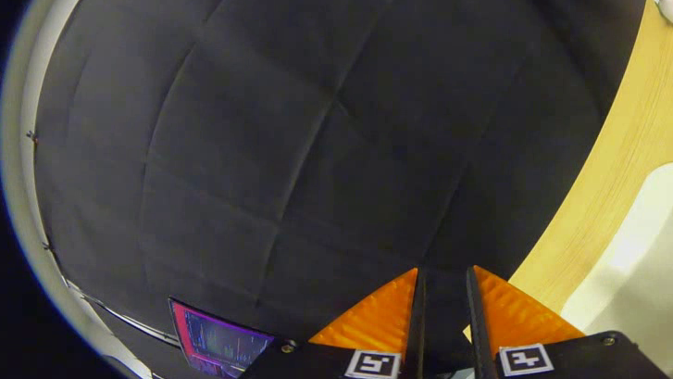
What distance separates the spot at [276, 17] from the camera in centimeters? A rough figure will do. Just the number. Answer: 55
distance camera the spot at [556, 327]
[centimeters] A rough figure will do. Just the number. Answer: 7
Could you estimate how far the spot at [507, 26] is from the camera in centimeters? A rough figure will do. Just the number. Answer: 56
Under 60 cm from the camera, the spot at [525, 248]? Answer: Nope.
